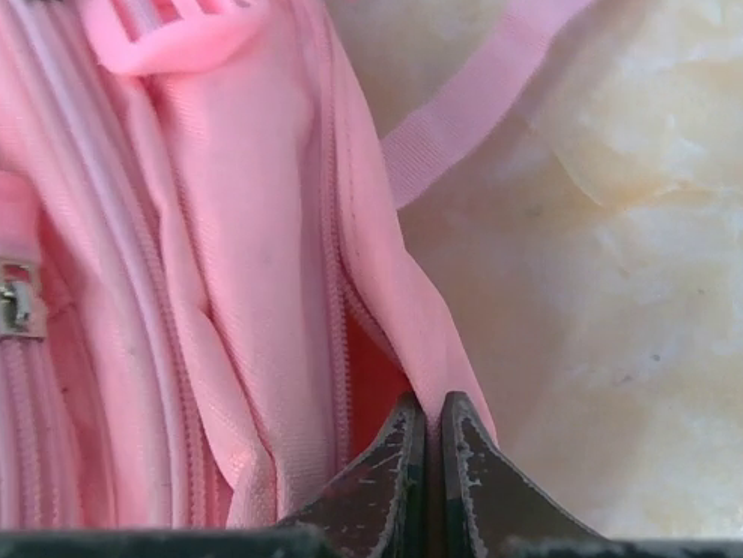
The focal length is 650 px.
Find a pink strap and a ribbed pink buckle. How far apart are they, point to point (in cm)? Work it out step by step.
Pink strap: at (444, 130), depth ~ 22.9 cm
Ribbed pink buckle: at (175, 12), depth ~ 14.5 cm
Offset across the image ~ 5.9 cm
Depth offset = 22.9 - 14.5 = 8.4 cm
Total distance = sqrt(offset across the image**2 + depth offset**2) = sqrt(5.9**2 + 8.4**2) = 10.3 cm
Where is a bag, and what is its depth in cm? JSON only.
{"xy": [134, 325], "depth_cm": 13.7}
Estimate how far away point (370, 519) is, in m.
0.076
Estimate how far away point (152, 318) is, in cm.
13.7
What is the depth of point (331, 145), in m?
0.154
